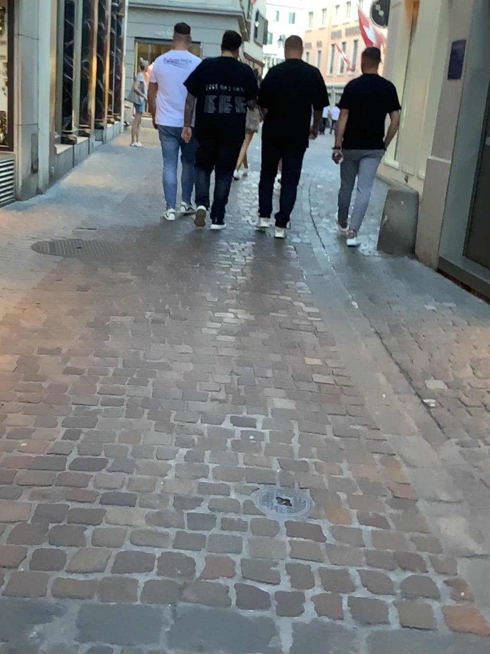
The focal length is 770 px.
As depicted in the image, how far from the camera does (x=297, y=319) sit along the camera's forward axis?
4457 mm

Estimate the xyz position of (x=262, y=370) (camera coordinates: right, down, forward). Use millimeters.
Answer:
(78, 203, 3611)

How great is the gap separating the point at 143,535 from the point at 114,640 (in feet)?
1.43

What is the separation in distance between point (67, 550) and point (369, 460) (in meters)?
1.20

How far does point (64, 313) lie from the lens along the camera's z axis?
168 inches

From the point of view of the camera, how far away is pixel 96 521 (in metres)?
2.29

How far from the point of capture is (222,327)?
419 centimetres

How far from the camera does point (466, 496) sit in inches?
105

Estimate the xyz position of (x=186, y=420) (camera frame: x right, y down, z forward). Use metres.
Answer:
(-0.23, 0.37, 3.03)

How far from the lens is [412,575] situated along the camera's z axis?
220 centimetres

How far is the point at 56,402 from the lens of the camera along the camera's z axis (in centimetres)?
308

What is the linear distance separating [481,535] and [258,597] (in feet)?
2.69

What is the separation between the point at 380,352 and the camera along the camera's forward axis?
4.02 meters

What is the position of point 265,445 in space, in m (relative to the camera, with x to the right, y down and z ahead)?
(0.08, 0.44, 2.89)

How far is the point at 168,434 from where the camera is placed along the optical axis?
9.50 feet
